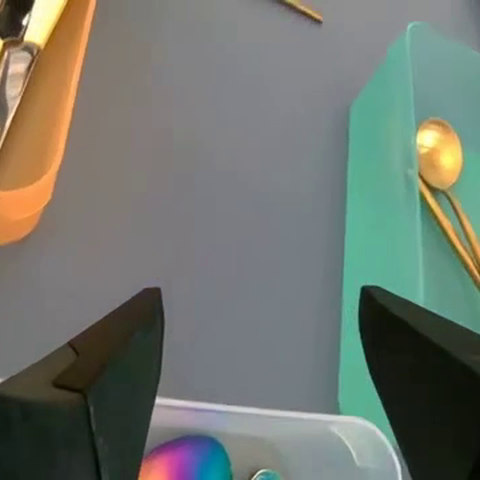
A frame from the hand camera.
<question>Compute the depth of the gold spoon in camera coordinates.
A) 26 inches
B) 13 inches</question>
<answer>B)</answer>
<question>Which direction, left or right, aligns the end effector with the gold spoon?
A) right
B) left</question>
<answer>A)</answer>
